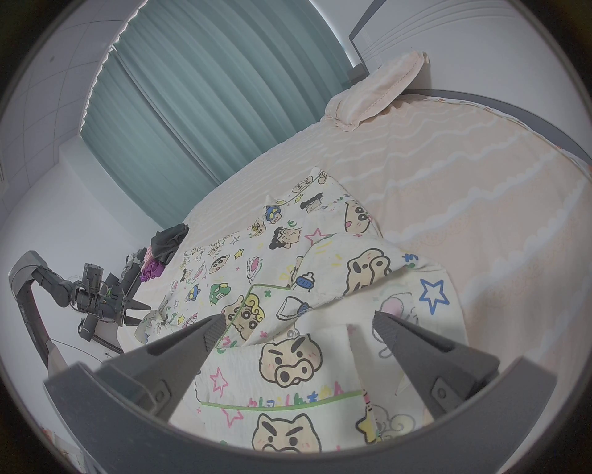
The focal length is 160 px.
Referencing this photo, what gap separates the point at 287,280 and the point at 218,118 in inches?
66.73

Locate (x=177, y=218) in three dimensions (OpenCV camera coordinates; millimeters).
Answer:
(-1736, -276, 2009)

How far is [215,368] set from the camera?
0.394 feet

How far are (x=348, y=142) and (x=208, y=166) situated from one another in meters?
1.655

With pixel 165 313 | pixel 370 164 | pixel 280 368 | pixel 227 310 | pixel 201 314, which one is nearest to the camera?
pixel 280 368

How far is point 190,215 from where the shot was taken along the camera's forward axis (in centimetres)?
126.6

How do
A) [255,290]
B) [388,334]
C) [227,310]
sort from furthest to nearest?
1. [227,310]
2. [255,290]
3. [388,334]

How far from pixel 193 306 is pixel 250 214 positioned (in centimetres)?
25.3

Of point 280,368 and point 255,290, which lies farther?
point 255,290

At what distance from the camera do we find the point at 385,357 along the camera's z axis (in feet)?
0.287

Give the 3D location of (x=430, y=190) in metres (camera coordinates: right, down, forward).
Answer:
(0.161, -0.056, 0.151)

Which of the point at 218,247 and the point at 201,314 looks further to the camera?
the point at 218,247

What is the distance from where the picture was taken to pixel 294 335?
5.16 inches

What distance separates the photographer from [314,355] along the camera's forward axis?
3.97 inches

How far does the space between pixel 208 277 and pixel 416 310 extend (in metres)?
0.328

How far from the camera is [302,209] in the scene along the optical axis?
0.870 feet

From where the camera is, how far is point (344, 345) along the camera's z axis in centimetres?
9.7

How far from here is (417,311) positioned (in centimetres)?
9.3

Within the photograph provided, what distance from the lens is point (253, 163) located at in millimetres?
1064

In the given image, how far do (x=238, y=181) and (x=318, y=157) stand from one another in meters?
0.637

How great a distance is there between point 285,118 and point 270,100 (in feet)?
0.688

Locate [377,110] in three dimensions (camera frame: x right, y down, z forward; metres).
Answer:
(0.274, -0.428, 0.412)
